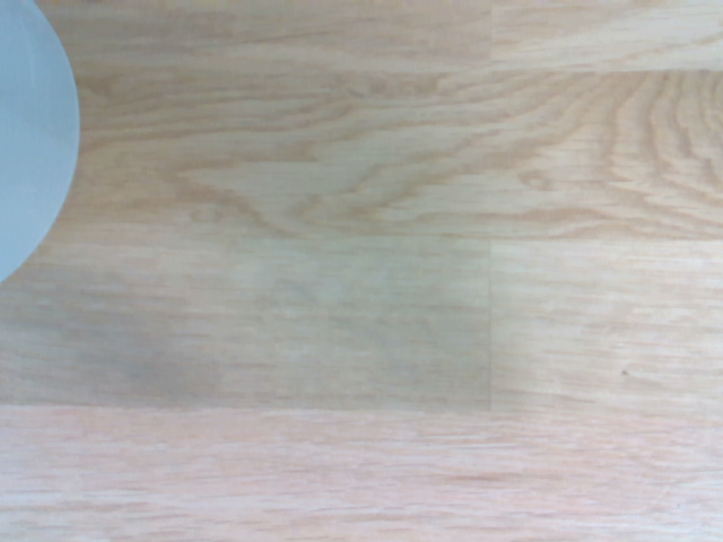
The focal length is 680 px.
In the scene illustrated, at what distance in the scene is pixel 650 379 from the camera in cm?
20.6

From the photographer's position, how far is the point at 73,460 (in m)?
0.209

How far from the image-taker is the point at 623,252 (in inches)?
8.18

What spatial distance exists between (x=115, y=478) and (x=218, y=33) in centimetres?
14.0

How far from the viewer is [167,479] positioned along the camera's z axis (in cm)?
20.8

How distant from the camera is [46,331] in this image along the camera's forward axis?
210 millimetres

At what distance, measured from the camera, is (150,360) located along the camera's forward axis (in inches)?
8.23

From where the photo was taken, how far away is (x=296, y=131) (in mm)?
212

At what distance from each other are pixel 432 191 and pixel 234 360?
79 millimetres

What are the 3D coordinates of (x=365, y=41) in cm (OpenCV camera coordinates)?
(0.1, -6.9, 21.3)

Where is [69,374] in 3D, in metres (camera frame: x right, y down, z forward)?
(-0.089, 0.033, 0.209)

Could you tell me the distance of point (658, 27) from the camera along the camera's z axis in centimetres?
21.1

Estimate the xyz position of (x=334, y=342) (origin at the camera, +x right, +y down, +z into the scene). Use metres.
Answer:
(-0.009, 0.024, 0.208)

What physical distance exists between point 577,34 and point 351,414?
0.135 meters

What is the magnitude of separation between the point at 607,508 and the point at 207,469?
0.119m

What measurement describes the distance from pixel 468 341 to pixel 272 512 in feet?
0.255

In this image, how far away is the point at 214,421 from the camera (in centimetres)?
20.8
